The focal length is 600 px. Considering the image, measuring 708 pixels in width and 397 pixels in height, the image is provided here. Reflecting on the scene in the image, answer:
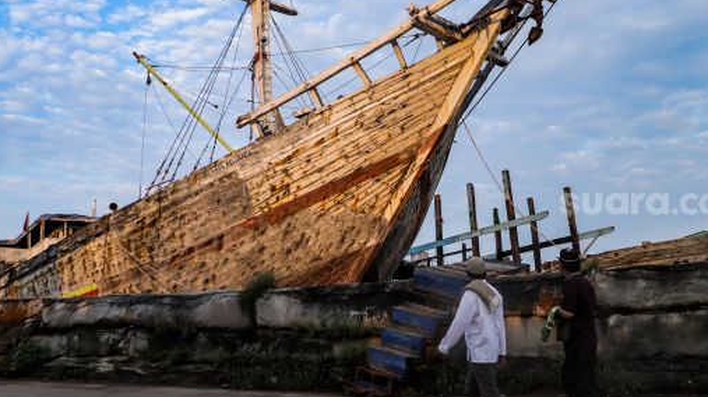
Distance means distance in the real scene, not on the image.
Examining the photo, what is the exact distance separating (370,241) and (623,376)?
16.2 feet

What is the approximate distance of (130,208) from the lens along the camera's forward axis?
1198 centimetres

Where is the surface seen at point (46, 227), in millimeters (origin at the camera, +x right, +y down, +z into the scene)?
(-10304, 960, 19621)

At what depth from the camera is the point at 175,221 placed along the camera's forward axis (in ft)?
37.9

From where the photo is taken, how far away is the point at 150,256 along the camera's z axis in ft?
38.5

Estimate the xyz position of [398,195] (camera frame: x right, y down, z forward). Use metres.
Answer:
(0.72, -0.06, 9.75)

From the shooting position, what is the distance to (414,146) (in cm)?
985

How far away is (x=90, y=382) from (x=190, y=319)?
5.00 feet

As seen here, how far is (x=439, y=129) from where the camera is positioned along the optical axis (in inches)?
383

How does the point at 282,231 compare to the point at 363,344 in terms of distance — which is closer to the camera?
the point at 363,344

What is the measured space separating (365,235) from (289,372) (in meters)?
3.71

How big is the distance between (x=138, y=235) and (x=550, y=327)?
9.59 meters

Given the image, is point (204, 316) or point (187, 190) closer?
point (204, 316)

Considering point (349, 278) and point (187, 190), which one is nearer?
point (349, 278)

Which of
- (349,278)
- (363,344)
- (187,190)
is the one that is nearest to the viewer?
(363,344)

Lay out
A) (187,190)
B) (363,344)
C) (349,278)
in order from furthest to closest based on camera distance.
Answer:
(187,190) → (349,278) → (363,344)

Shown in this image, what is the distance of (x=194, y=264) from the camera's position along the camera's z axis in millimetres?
11225

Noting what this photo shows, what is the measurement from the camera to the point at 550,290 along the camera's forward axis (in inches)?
229

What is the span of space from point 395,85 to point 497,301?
22.1 ft

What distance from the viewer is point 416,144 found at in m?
9.83

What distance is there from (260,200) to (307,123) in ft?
5.37

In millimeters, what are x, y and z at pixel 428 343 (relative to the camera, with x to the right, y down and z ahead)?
(753, 1477, 6133)

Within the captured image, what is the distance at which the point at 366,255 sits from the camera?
9.72 metres
